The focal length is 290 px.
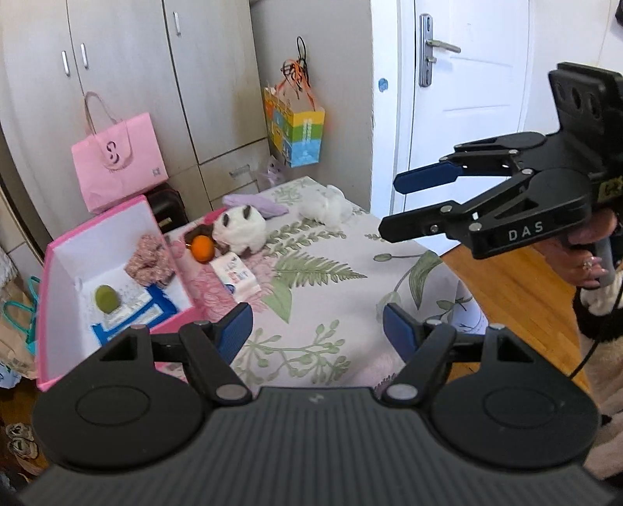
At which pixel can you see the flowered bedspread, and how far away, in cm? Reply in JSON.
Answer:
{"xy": [323, 273], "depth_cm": 42.0}

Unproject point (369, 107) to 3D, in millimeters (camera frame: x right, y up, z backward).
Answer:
(142, 345, -692)

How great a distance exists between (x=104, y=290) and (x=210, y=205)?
938 millimetres

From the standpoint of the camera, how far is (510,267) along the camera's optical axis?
48.06 inches

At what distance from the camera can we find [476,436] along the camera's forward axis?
0.042 m

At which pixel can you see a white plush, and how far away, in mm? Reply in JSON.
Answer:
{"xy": [326, 205], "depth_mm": 488}

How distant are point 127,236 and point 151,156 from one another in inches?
21.53

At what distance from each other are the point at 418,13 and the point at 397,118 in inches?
12.63

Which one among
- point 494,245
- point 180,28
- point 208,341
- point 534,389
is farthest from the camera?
point 180,28

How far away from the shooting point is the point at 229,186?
1.275 meters

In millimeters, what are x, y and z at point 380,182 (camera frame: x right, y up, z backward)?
(195, 172, -840)

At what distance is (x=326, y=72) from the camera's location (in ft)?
2.518

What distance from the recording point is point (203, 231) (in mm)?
448

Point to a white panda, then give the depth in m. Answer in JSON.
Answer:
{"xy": [239, 230], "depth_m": 0.419}

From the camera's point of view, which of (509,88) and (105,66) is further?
(509,88)

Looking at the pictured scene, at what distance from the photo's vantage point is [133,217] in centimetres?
42.2

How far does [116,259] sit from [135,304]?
0.134 metres

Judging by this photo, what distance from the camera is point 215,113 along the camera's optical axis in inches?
41.27

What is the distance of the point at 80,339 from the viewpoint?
1.025 feet

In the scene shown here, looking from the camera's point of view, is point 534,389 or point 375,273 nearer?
point 534,389
